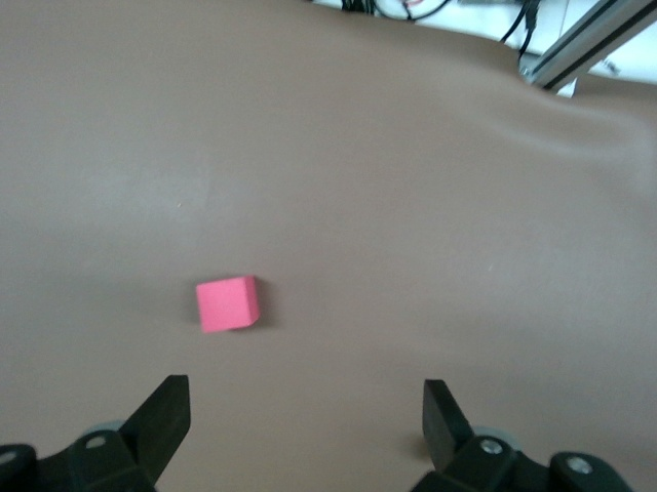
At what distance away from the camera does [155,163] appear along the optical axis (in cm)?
54.1

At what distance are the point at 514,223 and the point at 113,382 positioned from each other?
0.589m

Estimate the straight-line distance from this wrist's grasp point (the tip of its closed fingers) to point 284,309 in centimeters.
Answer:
38.0

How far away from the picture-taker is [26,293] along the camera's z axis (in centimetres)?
54.0

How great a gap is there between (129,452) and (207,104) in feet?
1.708

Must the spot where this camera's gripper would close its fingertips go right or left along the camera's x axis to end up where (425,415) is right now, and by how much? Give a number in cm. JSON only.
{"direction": "right", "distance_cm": 4.5}

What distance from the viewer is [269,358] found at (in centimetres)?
53.9

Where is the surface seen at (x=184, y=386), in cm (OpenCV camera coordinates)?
(-5.5, 5.1, 14.7)

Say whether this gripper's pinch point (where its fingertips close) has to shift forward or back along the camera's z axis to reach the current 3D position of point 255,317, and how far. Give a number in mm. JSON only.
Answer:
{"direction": "forward", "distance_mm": 341}

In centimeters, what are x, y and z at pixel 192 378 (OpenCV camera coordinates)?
(-18.9, 17.5, 53.9)

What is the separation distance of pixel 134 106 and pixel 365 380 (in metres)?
0.491

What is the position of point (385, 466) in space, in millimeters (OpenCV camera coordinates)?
(73, 295, 538)

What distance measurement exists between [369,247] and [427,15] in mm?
328

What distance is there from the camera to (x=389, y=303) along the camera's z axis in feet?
1.771

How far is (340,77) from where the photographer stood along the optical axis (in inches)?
21.34

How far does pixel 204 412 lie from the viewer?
0.538 m

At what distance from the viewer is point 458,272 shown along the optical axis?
0.540 metres

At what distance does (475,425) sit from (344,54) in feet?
1.765

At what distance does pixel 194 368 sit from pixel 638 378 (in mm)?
604

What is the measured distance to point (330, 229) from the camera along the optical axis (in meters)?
0.541

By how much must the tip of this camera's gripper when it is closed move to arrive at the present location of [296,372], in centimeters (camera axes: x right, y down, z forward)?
(-3.8, 10.4, 37.5)

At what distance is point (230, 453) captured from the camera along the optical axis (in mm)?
538
